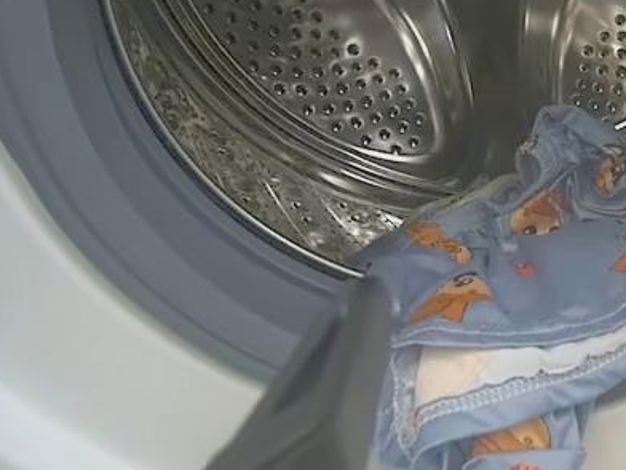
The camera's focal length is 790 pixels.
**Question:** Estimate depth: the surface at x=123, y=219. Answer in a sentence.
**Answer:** It's about 0.303 m away.

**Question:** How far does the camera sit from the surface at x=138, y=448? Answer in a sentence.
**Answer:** Its depth is about 0.362 m.

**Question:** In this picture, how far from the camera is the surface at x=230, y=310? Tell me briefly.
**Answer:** Looks like 0.324 m.

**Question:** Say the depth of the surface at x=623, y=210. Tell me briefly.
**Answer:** 0.367 m or so.

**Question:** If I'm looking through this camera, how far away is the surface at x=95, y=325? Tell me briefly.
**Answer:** Close to 0.329 m.

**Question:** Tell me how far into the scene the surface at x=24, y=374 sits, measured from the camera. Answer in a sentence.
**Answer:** I'd estimate 0.345 m.

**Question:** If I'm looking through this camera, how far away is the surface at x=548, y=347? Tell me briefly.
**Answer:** Depth: 0.302 m.

